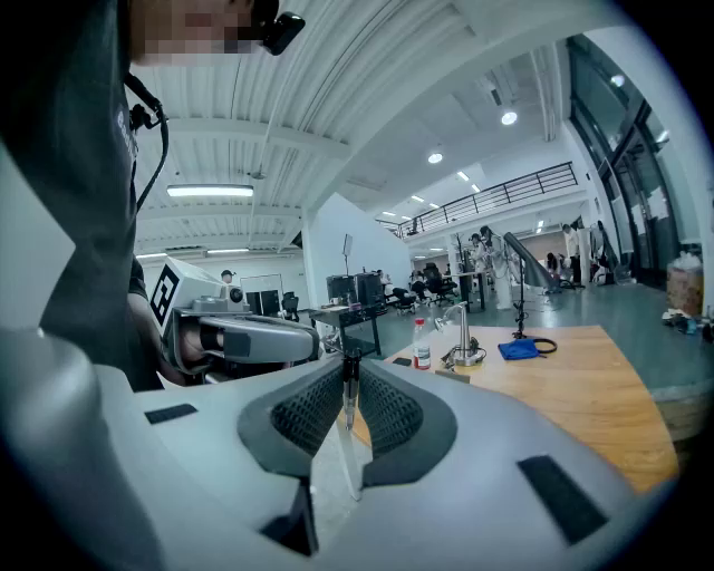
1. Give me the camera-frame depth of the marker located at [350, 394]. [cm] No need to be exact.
10
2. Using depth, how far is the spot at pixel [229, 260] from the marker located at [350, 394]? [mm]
5464
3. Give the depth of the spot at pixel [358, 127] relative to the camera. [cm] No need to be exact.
156
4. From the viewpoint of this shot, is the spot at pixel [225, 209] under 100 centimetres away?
no
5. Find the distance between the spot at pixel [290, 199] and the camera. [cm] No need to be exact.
306
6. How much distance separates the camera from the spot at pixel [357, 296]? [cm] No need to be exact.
375
